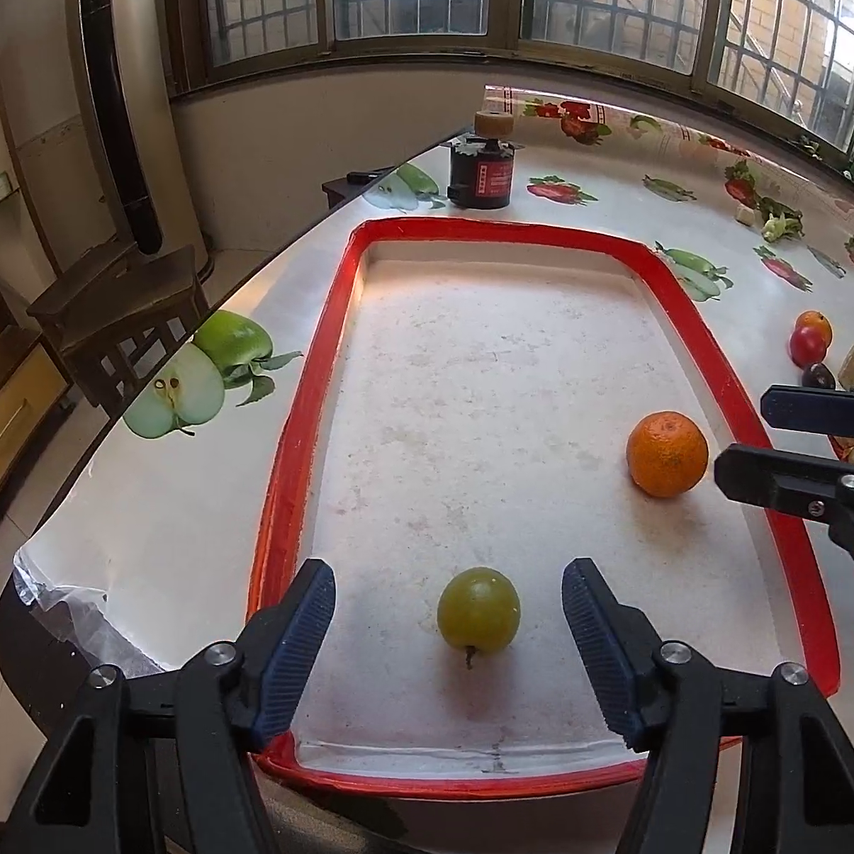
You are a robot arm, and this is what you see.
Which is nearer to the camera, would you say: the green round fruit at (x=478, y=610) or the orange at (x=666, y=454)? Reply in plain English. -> Of the green round fruit at (x=478, y=610) and the orange at (x=666, y=454), the shallower in depth is the green round fruit.
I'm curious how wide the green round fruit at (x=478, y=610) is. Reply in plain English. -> Side to side, the width of the green round fruit at (x=478, y=610) is about 2.6 centimetres.
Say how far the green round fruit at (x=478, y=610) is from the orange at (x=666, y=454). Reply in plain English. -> The distance of the green round fruit at (x=478, y=610) from the orange at (x=666, y=454) is about 9.6 centimetres.
